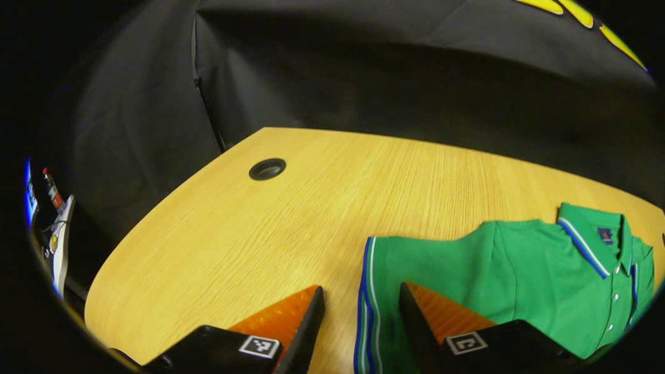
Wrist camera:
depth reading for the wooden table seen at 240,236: 7.6 in
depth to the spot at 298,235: 7.3 in
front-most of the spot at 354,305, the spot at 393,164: the spot at 354,305
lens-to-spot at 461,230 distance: 6.2 in
